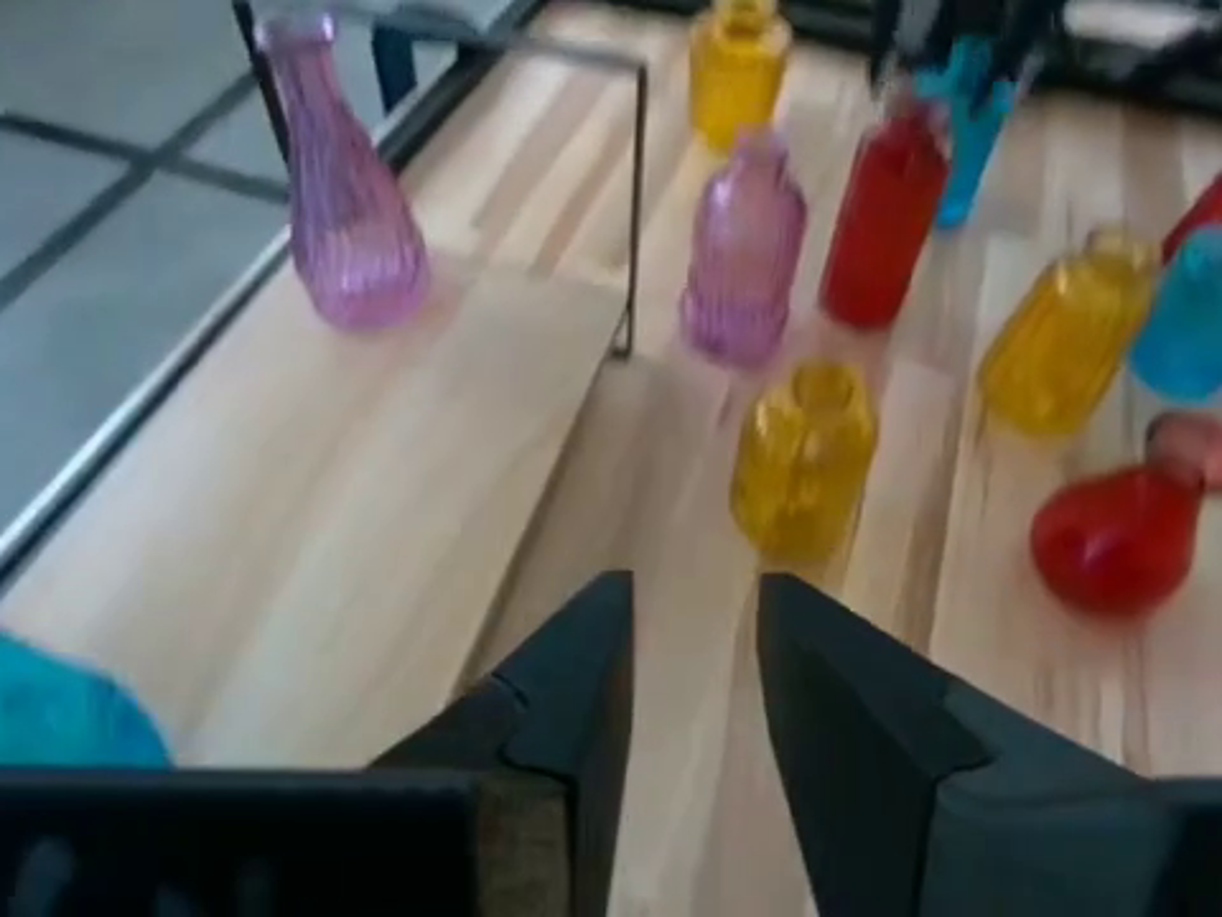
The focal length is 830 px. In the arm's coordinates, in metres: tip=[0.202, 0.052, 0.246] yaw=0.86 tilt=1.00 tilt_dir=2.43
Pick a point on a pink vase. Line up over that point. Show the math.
Pink vase: pixel (754, 207)
Spot straight below the gripper: below the image
Gap right in the image ~ 0.054 m
Gap up in the image ~ 0.312 m
Image right, in the arm's axes = (cos(yaw), sin(yaw)) = (cos(0.86), sin(0.86)) = (0.652, 0.758)
Image up, in the arm's axes = (-sin(yaw), cos(yaw)) = (-0.758, 0.652)
Move = gap right * image right + gap up * image up = 0.054 * (0.652, 0.758) + 0.312 * (-0.758, 0.652) = (-0.201, 0.244) m
New position = tip + move = (0.202, 0.052) + (-0.201, 0.244) = (0.001, 0.296) m
Distance to move = sqrt((-0.201)**2 + 0.244**2) = 0.316 m
Lined up already (within 0.02 m)? 0.316 >= 0.02, so no
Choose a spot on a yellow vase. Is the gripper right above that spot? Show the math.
Yellow vase: pixel (1047, 370)
Spot straight below the gripper: below the image
Gap right in the image ~ 0.211 m
Gap up in the image ~ 0.253 m
Image right, in the arm's axes = (cos(yaw), sin(yaw)) = (cos(0.86), sin(0.86)) = (0.652, 0.758)
Image up, in the arm's axes = (-sin(yaw), cos(yaw)) = (-0.758, 0.652)
Move = gap right * image right + gap up * image up = 0.211 * (0.652, 0.758) + 0.253 * (-0.758, 0.652) = (-0.054, 0.325) m
New position = tip + move = (0.202, 0.052) + (-0.054, 0.325) = (0.148, 0.377) m
Distance to move = sqrt((-0.054)**2 + 0.325**2) = 0.329 m
Lined up (within 0.02 m)? 0.329 >= 0.02, so no
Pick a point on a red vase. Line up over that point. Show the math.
Red vase: pixel (1116, 526)
Spot straight below the gripper: below the image
Gap right in the image ~ 0.203 m
Gap up in the image ~ 0.147 m
Image right, in the arm's axes = (cos(yaw), sin(yaw)) = (cos(0.86), sin(0.86)) = (0.652, 0.758)
Image up, in the arm's axes = (-sin(yaw), cos(yaw)) = (-0.758, 0.652)
Move = gap right * image right + gap up * image up = 0.203 * (0.652, 0.758) + 0.147 * (-0.758, 0.652) = (0.021, 0.250) m
New position = tip + move = (0.202, 0.052) + (0.021, 0.250) = (0.223, 0.302) m
Distance to move = sqrt(0.021**2 + 0.250**2) = 0.251 m
Lined up already (within 0.02 m)? 0.251 >= 0.02, so no
